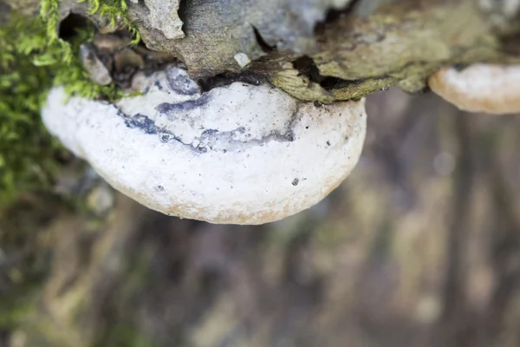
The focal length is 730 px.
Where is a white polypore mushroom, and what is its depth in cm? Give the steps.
Position in the image: (211, 147)
Edges: (45, 124), (357, 160)
Span in the image = sqrt((357 - 45)^2 + (160 - 124)^2) = 314 px
Real span: about 9.5 cm
Distance = focal length * real span / span in the image = 730 * 9.5 / 314 = 22.1 cm
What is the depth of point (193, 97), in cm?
22.5
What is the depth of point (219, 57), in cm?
21.3
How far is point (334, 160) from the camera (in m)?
0.227
